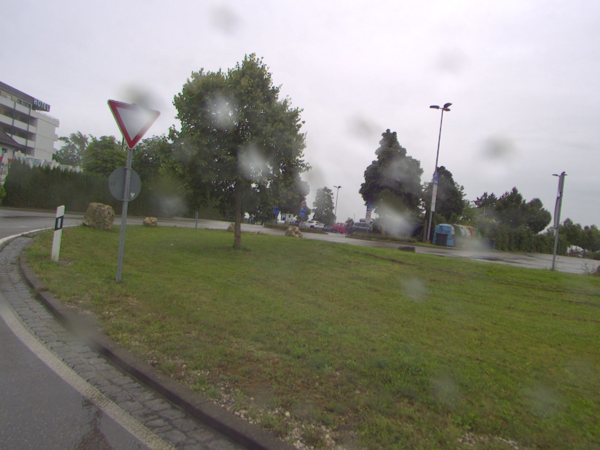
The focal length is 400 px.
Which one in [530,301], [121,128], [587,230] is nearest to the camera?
[121,128]

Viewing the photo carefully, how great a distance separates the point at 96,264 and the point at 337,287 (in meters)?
4.98

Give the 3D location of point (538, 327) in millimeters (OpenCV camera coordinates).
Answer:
(3914, 1618, 6341)

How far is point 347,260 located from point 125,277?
19.2ft

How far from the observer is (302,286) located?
27.1ft

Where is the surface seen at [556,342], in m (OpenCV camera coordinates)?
(3.80, 1.67, 5.71)

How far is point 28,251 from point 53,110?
3453mm

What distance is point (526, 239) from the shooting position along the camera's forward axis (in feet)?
140

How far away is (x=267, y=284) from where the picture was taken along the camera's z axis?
8.23m

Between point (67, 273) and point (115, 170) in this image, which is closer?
point (67, 273)

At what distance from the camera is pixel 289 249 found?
42.3 ft

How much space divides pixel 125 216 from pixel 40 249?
86.3ft

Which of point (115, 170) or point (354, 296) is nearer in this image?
point (354, 296)

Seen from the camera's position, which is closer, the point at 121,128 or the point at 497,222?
the point at 121,128

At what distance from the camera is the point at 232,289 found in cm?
752

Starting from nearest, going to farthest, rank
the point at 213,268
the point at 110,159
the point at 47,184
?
the point at 213,268
the point at 47,184
the point at 110,159

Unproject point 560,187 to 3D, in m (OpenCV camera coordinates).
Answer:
(7.36, -1.03, 10.93)

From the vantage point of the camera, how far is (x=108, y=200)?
3390 cm

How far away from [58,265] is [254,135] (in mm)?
6032

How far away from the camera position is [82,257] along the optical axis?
919 cm

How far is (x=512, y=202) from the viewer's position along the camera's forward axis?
41201 millimetres

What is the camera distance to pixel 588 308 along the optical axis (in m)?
7.70

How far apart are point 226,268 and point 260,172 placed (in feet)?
12.6
